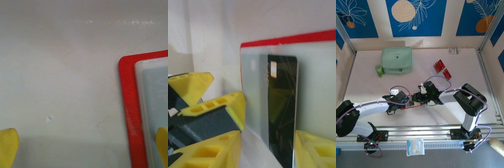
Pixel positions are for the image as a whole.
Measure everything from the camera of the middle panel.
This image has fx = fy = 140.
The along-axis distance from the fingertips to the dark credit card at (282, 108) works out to 2.6 cm.
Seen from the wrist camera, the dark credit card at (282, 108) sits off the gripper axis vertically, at 0.5 cm up.
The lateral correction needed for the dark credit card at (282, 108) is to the right.
